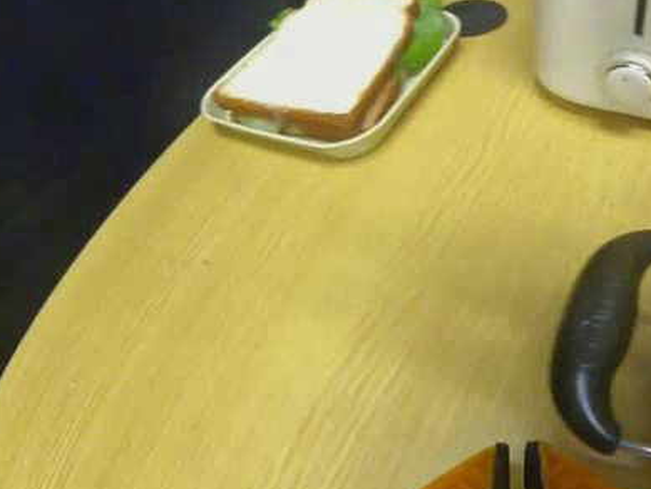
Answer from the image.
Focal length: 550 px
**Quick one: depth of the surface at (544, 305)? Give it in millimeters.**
202 millimeters

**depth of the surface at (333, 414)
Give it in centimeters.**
20.7 centimeters

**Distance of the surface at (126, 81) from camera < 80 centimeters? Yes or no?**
Yes

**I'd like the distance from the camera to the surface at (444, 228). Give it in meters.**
0.241 meters

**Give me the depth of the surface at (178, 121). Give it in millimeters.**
613 millimeters

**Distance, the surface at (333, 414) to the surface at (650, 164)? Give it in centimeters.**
19.9 centimeters

